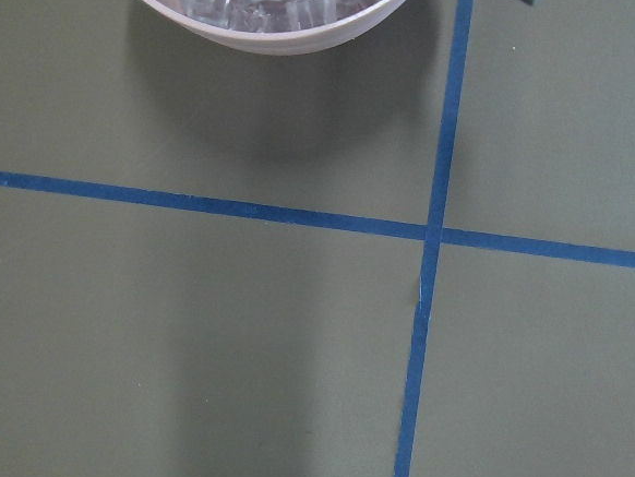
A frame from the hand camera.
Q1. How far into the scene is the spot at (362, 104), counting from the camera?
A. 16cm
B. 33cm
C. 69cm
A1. B

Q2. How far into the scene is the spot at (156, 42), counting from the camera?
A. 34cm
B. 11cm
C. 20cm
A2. A

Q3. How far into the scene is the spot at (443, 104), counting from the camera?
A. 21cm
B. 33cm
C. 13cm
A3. B

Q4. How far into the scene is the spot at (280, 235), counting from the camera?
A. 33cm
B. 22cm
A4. A

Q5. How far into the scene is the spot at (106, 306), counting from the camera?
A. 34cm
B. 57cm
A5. A

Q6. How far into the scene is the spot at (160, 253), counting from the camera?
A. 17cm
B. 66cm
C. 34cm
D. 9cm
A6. C

